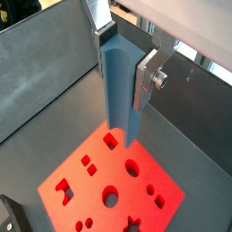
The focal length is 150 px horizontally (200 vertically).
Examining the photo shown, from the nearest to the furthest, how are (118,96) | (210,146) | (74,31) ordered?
(118,96) → (210,146) → (74,31)

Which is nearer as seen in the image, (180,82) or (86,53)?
(180,82)

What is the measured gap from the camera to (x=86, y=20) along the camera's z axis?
56.2 cm

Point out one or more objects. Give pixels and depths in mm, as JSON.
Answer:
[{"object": "column", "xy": [118, 85], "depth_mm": 154}]

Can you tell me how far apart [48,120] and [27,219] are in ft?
0.694

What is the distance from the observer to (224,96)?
0.305 metres

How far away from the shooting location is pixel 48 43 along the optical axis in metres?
0.498

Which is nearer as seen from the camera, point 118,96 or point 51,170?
point 118,96

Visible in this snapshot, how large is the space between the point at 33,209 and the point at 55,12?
0.468 meters

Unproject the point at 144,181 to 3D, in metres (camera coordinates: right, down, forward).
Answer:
(0.062, 0.107, 0.323)

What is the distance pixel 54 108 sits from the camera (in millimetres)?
488

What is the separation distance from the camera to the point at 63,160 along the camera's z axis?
40.4 centimetres

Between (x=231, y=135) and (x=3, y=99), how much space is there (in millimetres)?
610

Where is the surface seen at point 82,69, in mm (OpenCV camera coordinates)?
(-124, -130, 550)

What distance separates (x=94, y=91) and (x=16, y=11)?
530 mm

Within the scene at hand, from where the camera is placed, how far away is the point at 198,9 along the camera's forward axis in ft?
0.197

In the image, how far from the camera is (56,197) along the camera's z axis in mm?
315

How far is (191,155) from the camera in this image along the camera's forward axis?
399 mm
